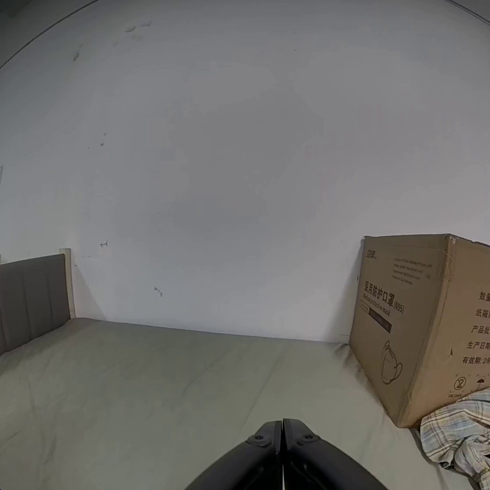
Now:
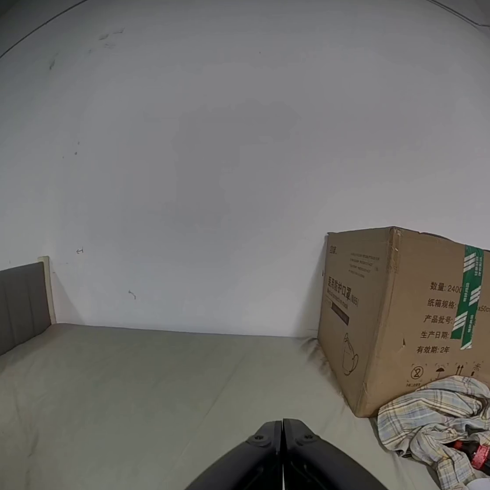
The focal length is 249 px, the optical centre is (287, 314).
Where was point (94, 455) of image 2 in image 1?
[120, 465]
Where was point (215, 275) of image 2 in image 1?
[247, 275]
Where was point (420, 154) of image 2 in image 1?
[454, 161]
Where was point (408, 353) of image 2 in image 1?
[454, 363]
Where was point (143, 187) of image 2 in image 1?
[174, 181]
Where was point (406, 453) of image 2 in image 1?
[450, 465]
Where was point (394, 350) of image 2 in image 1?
[441, 360]
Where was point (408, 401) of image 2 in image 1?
[451, 412]
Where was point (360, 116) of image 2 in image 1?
[397, 119]
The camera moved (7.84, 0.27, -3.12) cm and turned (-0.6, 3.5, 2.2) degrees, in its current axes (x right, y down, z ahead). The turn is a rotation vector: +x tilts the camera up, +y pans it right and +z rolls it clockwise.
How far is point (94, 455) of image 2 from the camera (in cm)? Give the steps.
Match in image 1: (120, 465)
Lens distortion: too large to triangulate
Depth by eye ≈ 36.7 cm
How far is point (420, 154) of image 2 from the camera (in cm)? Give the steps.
Match in image 1: (454, 161)
Lens distortion: too large to triangulate
Depth by eye ≈ 98.1 cm
